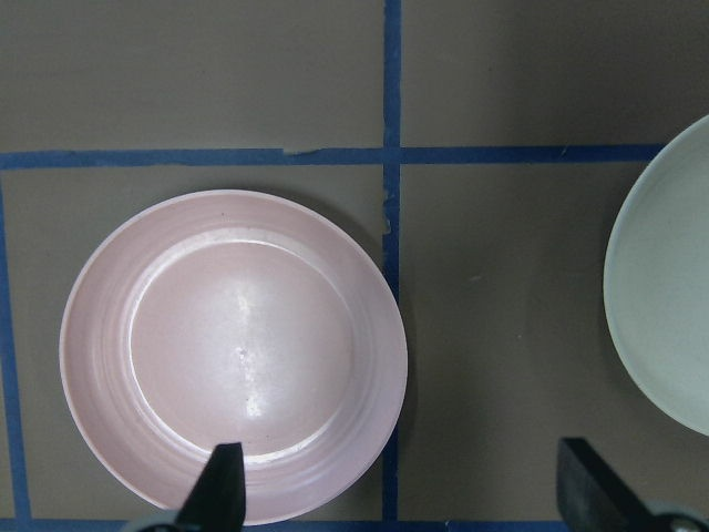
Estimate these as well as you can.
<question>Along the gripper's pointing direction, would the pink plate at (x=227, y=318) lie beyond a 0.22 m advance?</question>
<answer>No</answer>
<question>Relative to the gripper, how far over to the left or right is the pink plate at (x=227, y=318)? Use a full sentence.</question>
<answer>The left/right gap between the gripper fingers and the pink plate at (x=227, y=318) measures 0.095 m left.</answer>
